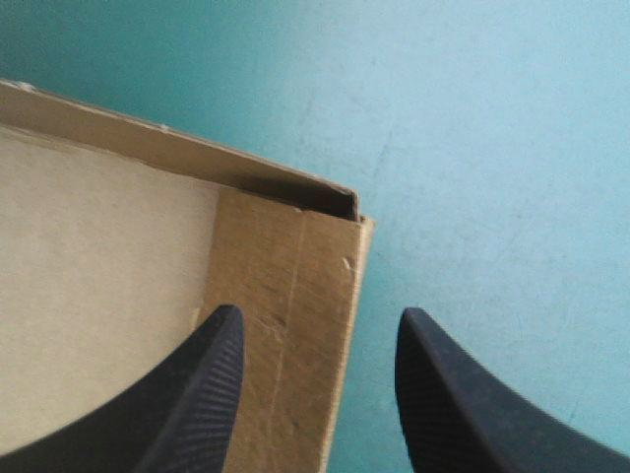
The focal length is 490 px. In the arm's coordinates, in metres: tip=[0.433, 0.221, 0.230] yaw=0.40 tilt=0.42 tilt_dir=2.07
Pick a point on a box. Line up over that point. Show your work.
Box: pixel (139, 226)
Where the gripper would land: (322, 317)
Error right in the picture ≈ -0.101 m
Error up in the picture ≈ 0.031 m
Picture right, in the arm's axes = (cos(yaw), sin(yaw)) = (cos(0.40), sin(0.40)) = (0.921, 0.389)
Picture up, in the arm's axes = (-sin(yaw), cos(yaw)) = (-0.389, 0.921)
Move = error right × picture right + error up × picture up = -0.101 × (0.921, 0.389) + 0.031 × (-0.389, 0.921) = (-0.105, -0.011) m
Target = tip + move = (0.433, 0.221) + (-0.105, -0.011) = (0.328, 0.210) m
Length of the move = √((-0.105)² + (-0.011)²) = 0.106 m
Lined up before the move (within 0.02 m)? 0.106 ≥ 0.02, so no
